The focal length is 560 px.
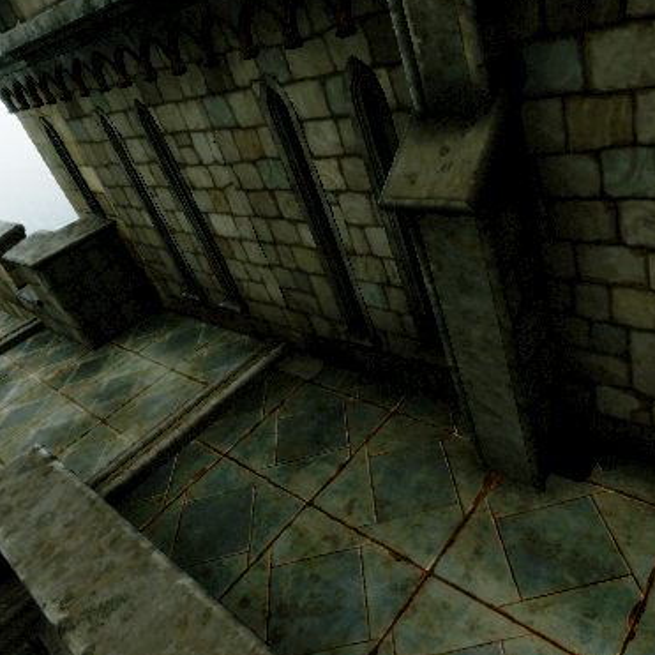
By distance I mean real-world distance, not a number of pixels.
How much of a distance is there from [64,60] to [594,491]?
689cm

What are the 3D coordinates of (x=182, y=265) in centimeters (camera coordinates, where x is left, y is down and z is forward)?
(191, -85, 792)

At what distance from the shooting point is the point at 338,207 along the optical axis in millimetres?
4810

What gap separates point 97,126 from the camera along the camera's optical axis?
7070 mm

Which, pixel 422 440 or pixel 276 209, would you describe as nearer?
pixel 422 440

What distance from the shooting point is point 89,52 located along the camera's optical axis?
6073 mm

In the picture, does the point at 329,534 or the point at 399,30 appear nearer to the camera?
the point at 399,30

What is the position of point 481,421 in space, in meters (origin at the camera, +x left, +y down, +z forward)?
(-1.17, 0.70, 4.17)

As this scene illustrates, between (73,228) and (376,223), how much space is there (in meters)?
5.79

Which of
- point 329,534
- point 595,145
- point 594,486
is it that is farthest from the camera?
point 329,534

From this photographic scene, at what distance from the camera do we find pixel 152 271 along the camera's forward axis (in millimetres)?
8718

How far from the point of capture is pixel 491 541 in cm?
399

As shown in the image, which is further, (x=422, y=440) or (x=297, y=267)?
(x=297, y=267)

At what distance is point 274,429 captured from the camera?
19.4 ft

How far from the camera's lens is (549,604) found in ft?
11.4

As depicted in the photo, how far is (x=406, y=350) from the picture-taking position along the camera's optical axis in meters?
5.34

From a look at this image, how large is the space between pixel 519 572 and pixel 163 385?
4.95m

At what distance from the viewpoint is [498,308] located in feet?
10.8

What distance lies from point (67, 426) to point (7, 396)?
185 cm

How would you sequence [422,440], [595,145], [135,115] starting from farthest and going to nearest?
[135,115] → [422,440] → [595,145]

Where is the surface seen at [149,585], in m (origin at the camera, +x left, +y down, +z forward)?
(1.15, 1.70, 3.94)

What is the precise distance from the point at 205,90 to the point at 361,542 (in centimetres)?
405

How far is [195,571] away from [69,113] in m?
5.72
